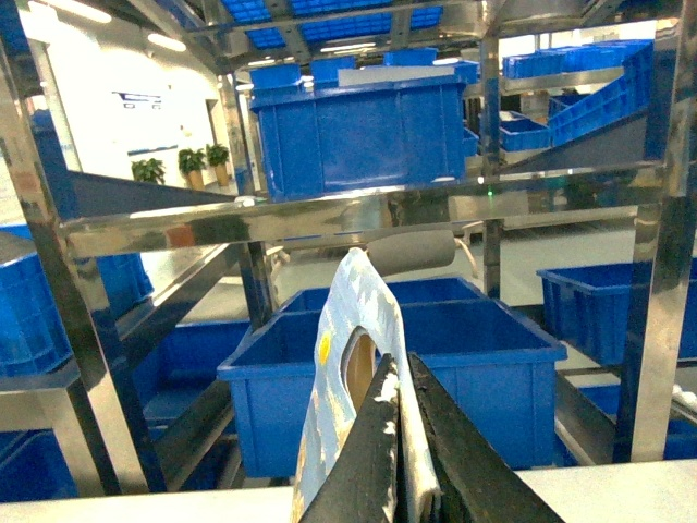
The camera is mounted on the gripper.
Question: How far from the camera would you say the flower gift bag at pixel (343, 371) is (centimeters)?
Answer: 14.2

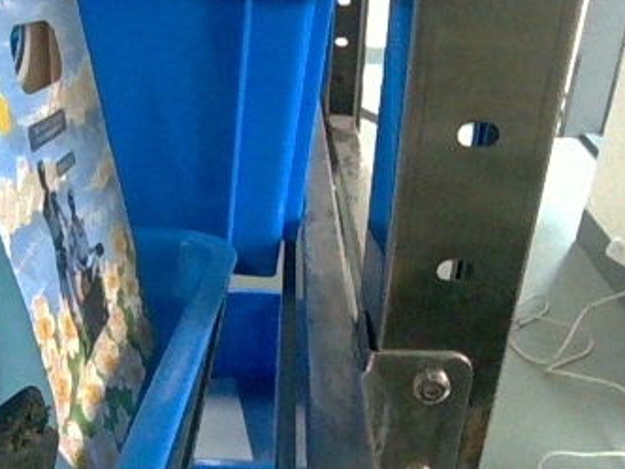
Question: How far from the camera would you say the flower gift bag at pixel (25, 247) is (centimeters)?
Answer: 19.8

